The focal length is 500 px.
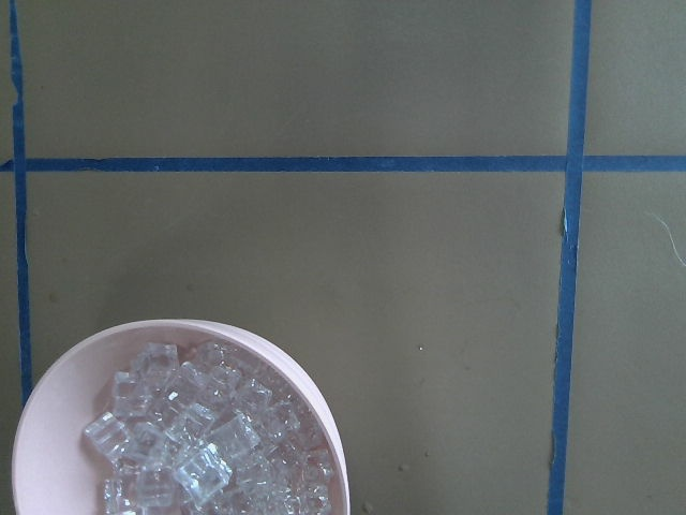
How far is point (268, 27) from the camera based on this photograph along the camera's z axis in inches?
13.57

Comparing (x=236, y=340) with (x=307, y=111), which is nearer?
(x=236, y=340)

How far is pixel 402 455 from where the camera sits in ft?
1.169

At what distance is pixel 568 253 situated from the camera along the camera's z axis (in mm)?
329

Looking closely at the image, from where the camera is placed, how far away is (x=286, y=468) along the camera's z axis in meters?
0.322

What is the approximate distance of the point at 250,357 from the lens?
12.53 inches

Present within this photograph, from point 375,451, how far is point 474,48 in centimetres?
28.7

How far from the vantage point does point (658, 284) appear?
32.3 cm

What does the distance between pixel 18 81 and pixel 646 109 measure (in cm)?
44.7

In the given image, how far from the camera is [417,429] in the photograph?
0.353 m

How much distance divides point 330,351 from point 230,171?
149 millimetres

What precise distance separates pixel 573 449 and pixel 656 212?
0.167 m

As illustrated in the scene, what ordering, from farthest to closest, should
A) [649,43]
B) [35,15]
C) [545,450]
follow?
[35,15]
[545,450]
[649,43]

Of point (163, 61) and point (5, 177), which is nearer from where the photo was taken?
point (163, 61)

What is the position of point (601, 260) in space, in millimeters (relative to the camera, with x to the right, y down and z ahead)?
(170, 3, 326)

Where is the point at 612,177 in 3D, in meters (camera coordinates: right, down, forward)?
(0.174, -0.051, 0.321)

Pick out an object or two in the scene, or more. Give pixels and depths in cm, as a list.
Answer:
- ice [205, 450]: 30.7 cm

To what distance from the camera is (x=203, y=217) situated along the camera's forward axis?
1.192 feet
